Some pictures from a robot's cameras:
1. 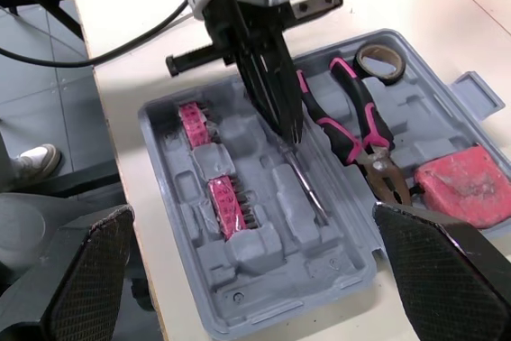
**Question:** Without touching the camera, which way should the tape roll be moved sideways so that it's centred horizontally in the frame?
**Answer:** left

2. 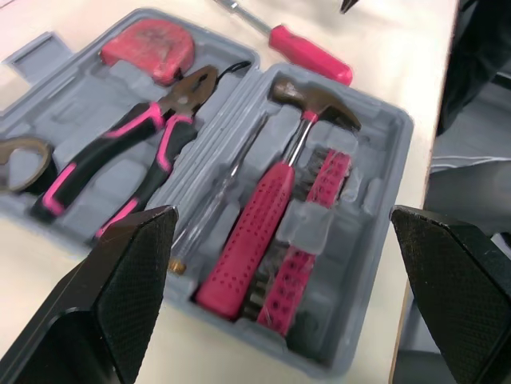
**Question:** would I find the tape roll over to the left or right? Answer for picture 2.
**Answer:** left

